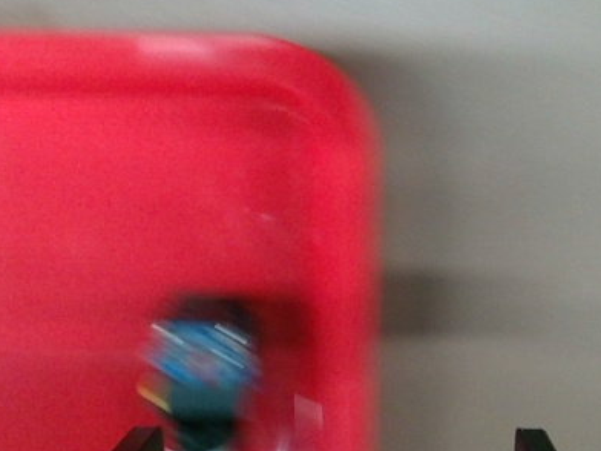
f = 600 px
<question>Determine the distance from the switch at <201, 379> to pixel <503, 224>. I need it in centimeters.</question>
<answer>Estimated: 13.5 cm.</answer>
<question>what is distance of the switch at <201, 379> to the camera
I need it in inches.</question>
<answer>Approximately 9.2 in.</answer>
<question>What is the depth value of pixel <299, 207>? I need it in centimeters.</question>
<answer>23.9 cm.</answer>
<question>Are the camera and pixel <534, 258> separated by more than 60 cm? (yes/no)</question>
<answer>no</answer>
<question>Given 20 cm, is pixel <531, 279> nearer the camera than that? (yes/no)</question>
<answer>no</answer>
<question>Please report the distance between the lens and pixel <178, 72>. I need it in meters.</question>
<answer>0.201 m from the camera.</answer>
